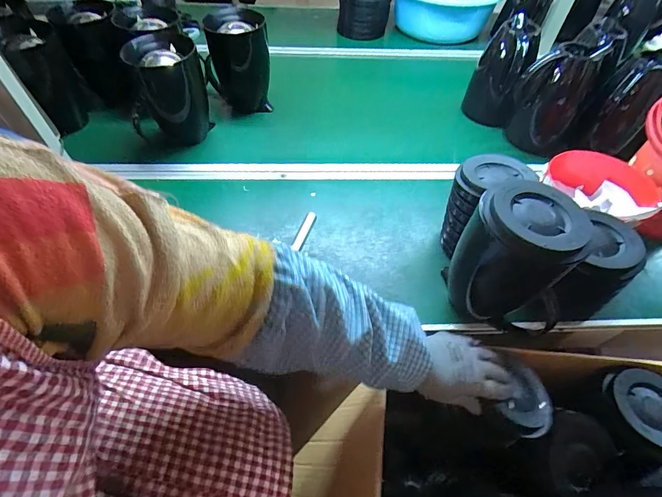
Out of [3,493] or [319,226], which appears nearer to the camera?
[3,493]

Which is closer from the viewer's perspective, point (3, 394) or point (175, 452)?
point (3, 394)

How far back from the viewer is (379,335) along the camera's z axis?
1.230 feet

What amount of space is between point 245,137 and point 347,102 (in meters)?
0.397

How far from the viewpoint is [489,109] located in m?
0.853

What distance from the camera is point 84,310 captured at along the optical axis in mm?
209

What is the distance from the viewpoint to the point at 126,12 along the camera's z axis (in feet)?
2.414

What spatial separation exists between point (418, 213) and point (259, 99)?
476 mm

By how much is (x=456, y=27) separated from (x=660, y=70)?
24.12 inches

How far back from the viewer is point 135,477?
317mm

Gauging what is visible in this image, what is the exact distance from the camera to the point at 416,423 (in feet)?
1.995

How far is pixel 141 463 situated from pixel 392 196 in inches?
21.95

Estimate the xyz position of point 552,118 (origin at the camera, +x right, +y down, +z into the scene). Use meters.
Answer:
(0.488, -0.286, 0.770)

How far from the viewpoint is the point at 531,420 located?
451 mm

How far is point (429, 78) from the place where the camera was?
1087 millimetres

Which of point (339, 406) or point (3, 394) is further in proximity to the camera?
point (339, 406)

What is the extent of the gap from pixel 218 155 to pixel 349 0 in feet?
1.996

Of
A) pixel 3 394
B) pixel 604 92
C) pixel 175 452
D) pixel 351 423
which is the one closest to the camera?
pixel 3 394

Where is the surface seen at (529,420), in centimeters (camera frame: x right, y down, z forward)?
(25.5, 22.1, 44.9)

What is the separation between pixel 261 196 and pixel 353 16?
0.798m

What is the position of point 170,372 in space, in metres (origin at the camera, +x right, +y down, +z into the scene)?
(-0.192, 0.148, 0.421)

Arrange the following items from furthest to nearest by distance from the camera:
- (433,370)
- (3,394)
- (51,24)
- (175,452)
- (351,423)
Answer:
(51,24)
(351,423)
(433,370)
(175,452)
(3,394)

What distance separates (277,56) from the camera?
97.1cm
